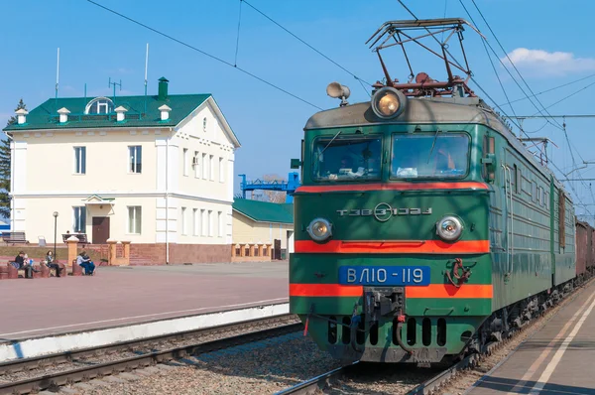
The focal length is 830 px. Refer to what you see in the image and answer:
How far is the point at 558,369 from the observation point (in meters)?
11.4

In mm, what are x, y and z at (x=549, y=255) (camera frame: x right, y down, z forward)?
(5407, 1243, 17812)

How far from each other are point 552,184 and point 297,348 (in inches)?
318

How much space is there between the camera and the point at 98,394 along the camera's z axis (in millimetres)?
10211

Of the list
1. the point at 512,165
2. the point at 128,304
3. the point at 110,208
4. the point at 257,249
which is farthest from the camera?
the point at 257,249

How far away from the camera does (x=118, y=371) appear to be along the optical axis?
1157 centimetres

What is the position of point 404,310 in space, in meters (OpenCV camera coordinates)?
(1.27, 1.34, 9.92)

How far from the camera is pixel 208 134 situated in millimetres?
53812

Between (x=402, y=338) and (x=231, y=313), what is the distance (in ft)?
33.0

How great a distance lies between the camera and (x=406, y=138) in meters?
10.5

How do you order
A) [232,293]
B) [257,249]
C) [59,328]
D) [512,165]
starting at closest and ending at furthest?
[512,165]
[59,328]
[232,293]
[257,249]

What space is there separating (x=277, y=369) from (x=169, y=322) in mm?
5757

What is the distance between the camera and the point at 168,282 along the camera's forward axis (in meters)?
32.5

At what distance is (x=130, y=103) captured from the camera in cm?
5184

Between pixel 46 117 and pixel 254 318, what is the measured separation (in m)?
35.0

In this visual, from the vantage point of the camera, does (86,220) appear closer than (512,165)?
No

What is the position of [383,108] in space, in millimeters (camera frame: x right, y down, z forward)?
(1087, -1125, 10539)

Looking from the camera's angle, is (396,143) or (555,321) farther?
(555,321)

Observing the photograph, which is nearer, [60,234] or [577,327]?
[577,327]

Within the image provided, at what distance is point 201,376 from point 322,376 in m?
2.11

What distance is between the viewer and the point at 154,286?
98.9 feet

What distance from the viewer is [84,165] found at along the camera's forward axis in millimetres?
49781

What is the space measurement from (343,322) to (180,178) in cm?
4000
